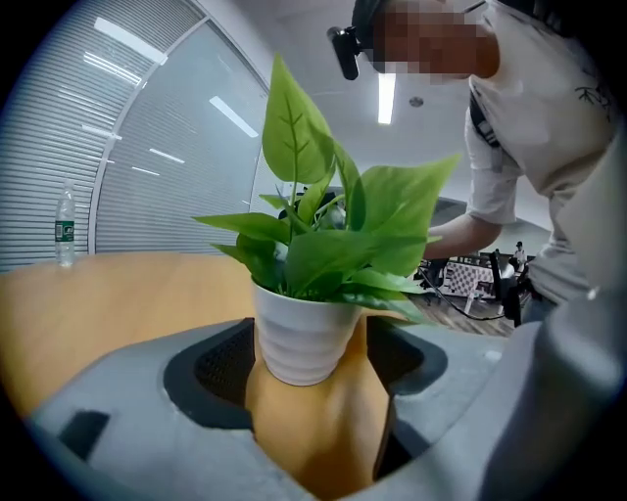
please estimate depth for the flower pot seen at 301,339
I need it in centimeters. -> 9.0
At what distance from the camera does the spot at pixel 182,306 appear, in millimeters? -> 184
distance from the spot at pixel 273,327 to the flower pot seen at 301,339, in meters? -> 0.021
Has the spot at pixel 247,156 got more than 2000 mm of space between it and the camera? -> No
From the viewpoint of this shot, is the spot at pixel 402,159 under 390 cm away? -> Yes
